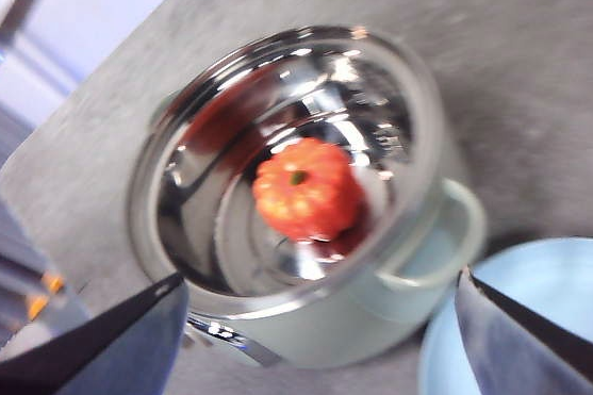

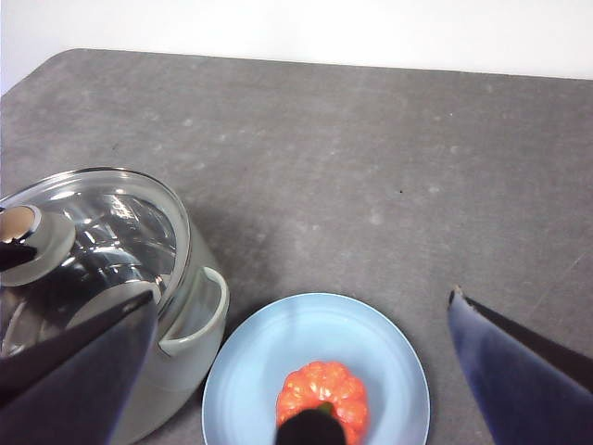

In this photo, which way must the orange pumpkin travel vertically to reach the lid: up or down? up
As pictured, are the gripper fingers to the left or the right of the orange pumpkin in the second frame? left
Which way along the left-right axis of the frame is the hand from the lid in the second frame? right
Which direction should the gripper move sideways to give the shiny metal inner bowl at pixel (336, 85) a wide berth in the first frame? left
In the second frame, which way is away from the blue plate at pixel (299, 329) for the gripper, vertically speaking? up
